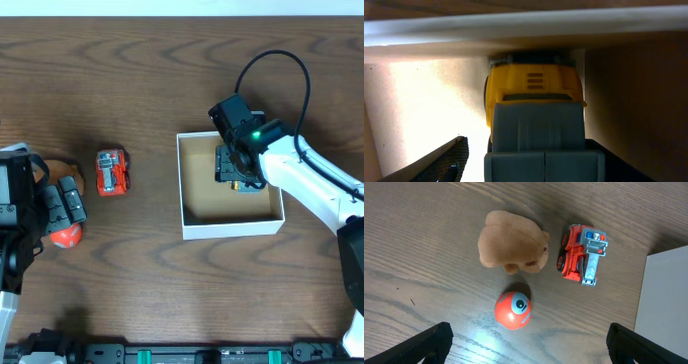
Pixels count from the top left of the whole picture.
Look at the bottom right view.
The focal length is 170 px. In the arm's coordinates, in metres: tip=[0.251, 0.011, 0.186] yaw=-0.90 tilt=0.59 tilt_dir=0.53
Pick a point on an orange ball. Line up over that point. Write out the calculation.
Orange ball: pixel (513, 310)
Going straight down, the gripper lands at: (516, 309)
Gap right in the picture ≈ -0.005 m
Gap up in the picture ≈ -0.001 m
Picture right, in the arm's axes = (cos(yaw), sin(yaw)) = (cos(-0.90), sin(-0.90)) = (0.622, -0.783)
Picture up, in the arm's axes = (-sin(yaw), cos(yaw)) = (0.783, 0.622)
Move = gap right · picture right + gap up · picture up = -0.005 · (0.622, -0.783) + (-0.001) · (0.783, 0.622) = (-0.004, 0.003) m
Target = tip + move = (0.251, 0.011) + (-0.004, 0.003) = (0.247, 0.014) m
Distance to move = √((-0.004)² + 0.003²) = 0.005 m
Already lined up (within 0.02 m)? 0.005 < 0.02, so yes
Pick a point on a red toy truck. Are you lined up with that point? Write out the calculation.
Red toy truck: pixel (581, 254)
Going straight down, the gripper lands at: (516, 309)
Gap right in the picture ≈ 0.093 m
Gap up in the picture ≈ 0.080 m
Picture right, in the arm's axes = (cos(yaw), sin(yaw)) = (cos(-0.90), sin(-0.90)) = (0.622, -0.783)
Picture up, in the arm's axes = (-sin(yaw), cos(yaw)) = (0.783, 0.622)
Move = gap right · picture right + gap up · picture up = 0.093 · (0.622, -0.783) + 0.080 · (0.783, 0.622) = (0.120, -0.023) m
Target = tip + move = (0.251, 0.011) + (0.120, -0.023) = (0.371, -0.012) m
Distance to move = √(0.120² + (-0.023)²) = 0.122 m
Lined up (within 0.02 m)? 0.122 ≥ 0.02, so no
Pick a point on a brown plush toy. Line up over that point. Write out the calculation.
Brown plush toy: pixel (513, 247)
Going straight down, the gripper lands at: (516, 309)
Gap right in the picture ≈ -0.007 m
Gap up in the picture ≈ 0.082 m
Picture right, in the arm's axes = (cos(yaw), sin(yaw)) = (cos(-0.90), sin(-0.90)) = (0.622, -0.783)
Picture up, in the arm's axes = (-sin(yaw), cos(yaw)) = (0.783, 0.622)
Move = gap right · picture right + gap up · picture up = -0.007 · (0.622, -0.783) + 0.082 · (0.783, 0.622) = (0.060, 0.056) m
Target = tip + move = (0.251, 0.011) + (0.060, 0.056) = (0.311, 0.067) m
Distance to move = √(0.060² + 0.056²) = 0.082 m
Already lined up (within 0.02 m)? 0.082 ≥ 0.02, so no
